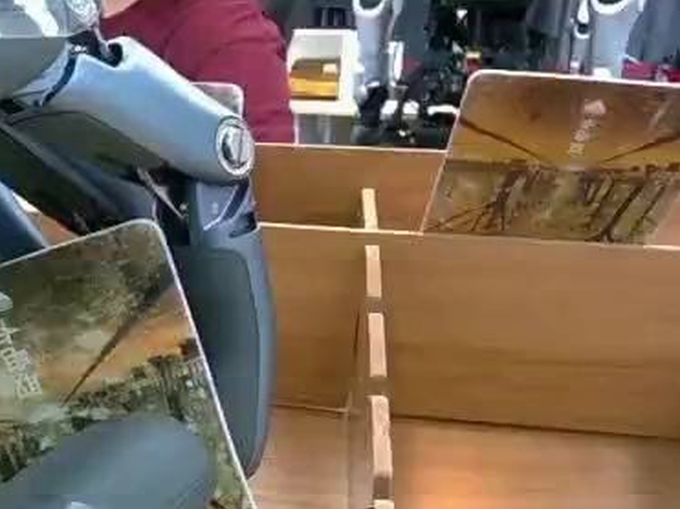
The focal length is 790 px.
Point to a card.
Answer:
[39, 346]

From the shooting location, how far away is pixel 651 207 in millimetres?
186

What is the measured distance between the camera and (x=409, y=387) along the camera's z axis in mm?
209

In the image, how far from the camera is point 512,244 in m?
0.194

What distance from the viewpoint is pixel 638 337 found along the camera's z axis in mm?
199

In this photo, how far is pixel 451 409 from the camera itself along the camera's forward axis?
21.0 cm
